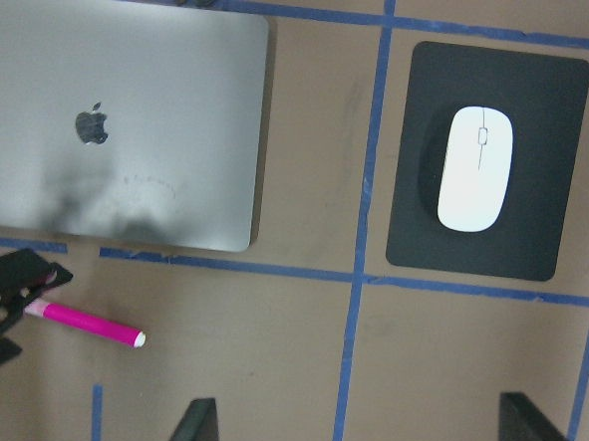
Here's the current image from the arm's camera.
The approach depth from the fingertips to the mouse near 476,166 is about two hundred sixty-three millimetres.
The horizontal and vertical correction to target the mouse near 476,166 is one hundred twenty-five millimetres to the right and ninety-three millimetres up.
